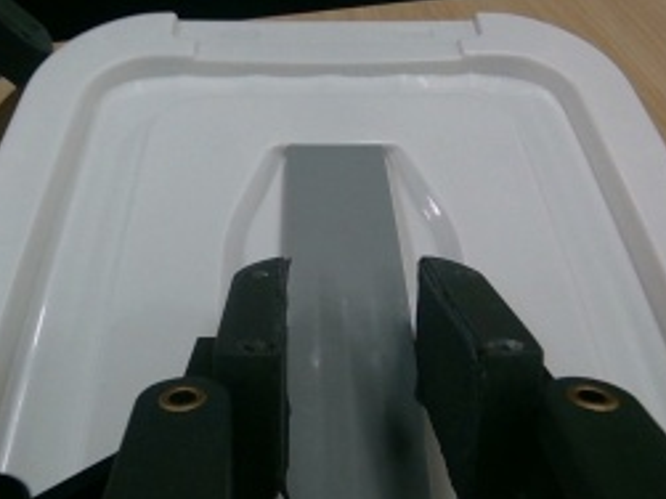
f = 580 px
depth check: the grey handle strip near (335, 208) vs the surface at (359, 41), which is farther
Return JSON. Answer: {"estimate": "surface at (359, 41)"}
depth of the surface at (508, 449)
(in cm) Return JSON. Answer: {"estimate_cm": 7.4}
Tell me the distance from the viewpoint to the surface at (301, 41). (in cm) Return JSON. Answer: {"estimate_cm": 18.2}
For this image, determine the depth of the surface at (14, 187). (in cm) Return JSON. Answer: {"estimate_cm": 12.7}
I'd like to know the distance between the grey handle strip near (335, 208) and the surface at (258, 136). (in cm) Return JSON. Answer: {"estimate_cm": 4.2}
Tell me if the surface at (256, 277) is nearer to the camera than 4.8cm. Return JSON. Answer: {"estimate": false}
